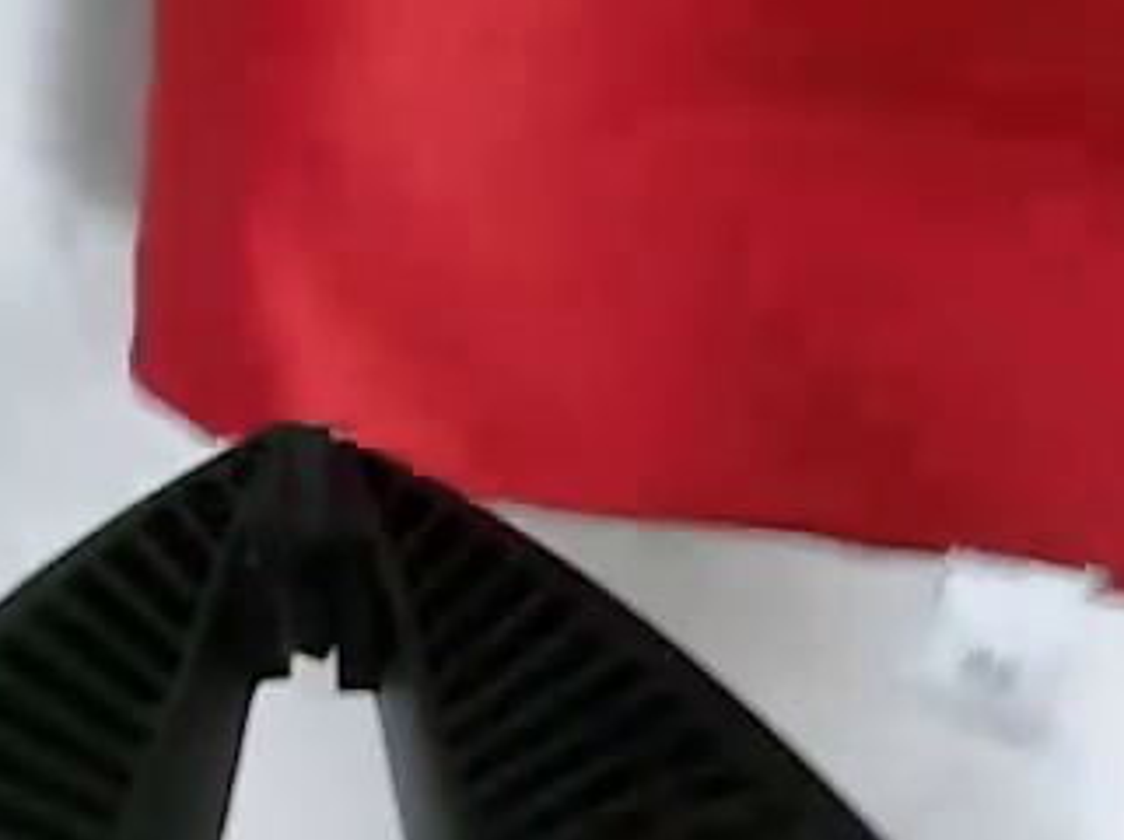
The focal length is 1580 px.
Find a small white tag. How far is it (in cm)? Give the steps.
Position in the image: (1010, 617)
Edge pixels: (933, 624), (1065, 658)
Size in pixels = √((1065 - 933)² + (658 - 624)²) = 136 px
Physical size ≈ 1.9 cm
Depth = focal length · physical size / size in pixels = 1580 · 1.9 / 136 = 22.1 cm
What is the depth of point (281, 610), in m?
0.12
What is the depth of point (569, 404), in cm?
19.5
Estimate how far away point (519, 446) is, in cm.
19.9
